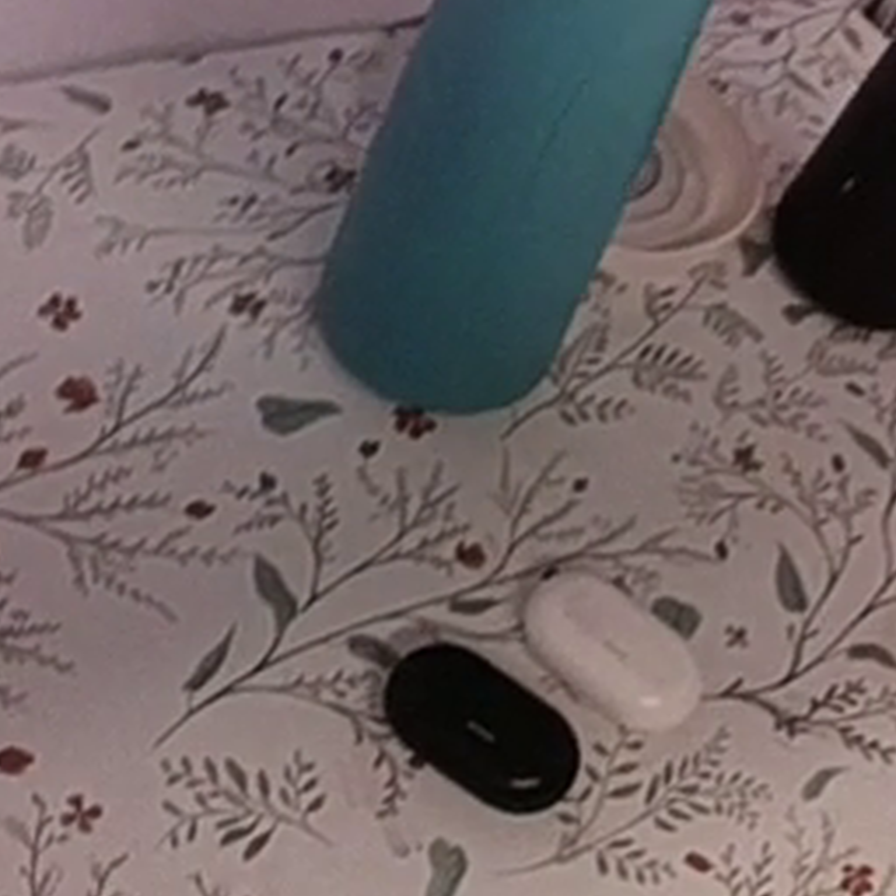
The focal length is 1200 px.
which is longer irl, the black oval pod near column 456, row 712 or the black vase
The black vase.

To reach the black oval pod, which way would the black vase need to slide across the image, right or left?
Left.

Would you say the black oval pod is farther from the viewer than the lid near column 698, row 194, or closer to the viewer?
Closer.

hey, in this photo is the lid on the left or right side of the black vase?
Left.

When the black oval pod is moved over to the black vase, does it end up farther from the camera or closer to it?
Farther.

